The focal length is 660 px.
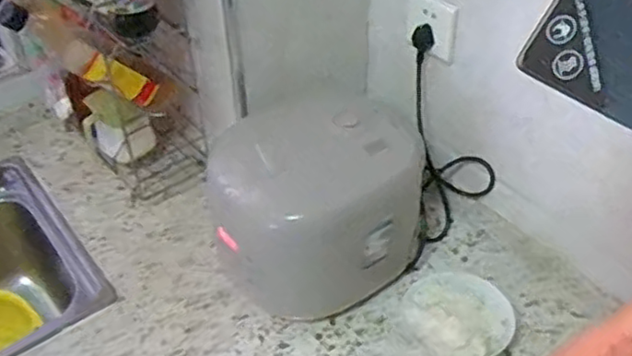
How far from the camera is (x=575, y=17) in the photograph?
10.15 inches

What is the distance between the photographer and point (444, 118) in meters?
0.935

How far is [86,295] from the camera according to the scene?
3.002 feet

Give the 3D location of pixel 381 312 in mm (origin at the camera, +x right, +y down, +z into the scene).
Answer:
(88, 178, 872)

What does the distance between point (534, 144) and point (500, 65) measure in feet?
0.383

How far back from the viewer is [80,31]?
0.850 metres

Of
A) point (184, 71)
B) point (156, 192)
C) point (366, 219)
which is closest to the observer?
point (366, 219)

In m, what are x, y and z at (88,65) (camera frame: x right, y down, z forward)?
(-0.291, -0.144, 0.839)

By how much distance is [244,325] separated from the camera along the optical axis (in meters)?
0.859

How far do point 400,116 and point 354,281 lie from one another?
0.268 meters

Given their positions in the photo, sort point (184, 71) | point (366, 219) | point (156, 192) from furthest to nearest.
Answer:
point (156, 192)
point (184, 71)
point (366, 219)

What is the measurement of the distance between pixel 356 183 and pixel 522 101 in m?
0.269

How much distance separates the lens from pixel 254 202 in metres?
0.848

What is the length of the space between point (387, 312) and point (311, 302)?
10.7 centimetres

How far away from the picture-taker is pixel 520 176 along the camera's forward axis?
2.998 ft

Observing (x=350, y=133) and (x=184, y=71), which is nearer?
(x=350, y=133)

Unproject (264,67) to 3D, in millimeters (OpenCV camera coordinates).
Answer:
(-72, -155, 922)

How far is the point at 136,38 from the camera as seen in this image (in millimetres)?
872

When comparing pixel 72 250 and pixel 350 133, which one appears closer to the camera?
pixel 350 133

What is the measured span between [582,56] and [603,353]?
112 millimetres

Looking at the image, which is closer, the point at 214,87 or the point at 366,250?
the point at 366,250

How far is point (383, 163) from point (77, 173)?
0.549 m

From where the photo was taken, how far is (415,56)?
3.034 feet
